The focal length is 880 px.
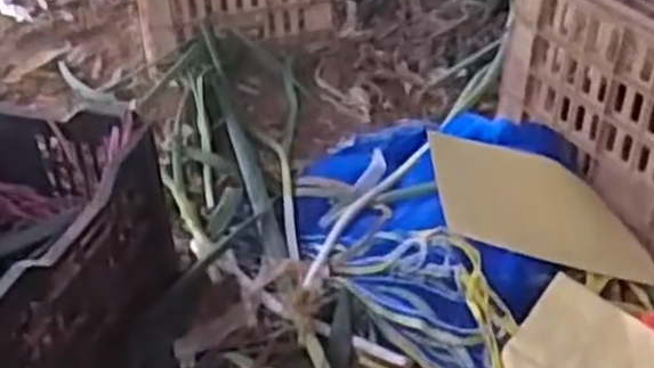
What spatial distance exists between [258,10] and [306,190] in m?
0.383

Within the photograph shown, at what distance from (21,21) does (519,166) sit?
1038mm

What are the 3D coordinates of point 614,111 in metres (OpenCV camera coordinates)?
(0.357, -0.091, 1.102)

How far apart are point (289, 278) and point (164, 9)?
1.819ft

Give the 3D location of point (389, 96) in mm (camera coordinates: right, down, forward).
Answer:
(101, -142, 1428)

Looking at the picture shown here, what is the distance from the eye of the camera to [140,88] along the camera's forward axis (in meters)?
1.460

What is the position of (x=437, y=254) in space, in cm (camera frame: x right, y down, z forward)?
(12.7, 8.1, 102.5)

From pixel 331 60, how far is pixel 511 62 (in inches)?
14.47

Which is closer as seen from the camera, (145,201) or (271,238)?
(145,201)

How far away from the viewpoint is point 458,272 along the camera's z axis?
100.8 centimetres

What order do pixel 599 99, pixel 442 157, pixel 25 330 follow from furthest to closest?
1. pixel 599 99
2. pixel 442 157
3. pixel 25 330

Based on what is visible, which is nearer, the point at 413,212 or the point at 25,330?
the point at 25,330

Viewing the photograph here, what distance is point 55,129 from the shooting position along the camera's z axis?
3.321 feet

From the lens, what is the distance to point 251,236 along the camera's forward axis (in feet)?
3.877

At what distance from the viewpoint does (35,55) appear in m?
1.561

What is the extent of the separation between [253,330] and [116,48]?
72.2 centimetres

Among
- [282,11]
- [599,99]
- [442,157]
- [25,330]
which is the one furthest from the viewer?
[282,11]

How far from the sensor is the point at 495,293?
3.270ft

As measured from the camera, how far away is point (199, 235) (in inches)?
46.69

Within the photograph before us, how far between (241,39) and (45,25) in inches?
16.44

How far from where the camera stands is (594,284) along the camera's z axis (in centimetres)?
103.7

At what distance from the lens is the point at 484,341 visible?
96.7 centimetres

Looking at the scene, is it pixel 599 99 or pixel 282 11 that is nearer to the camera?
pixel 599 99
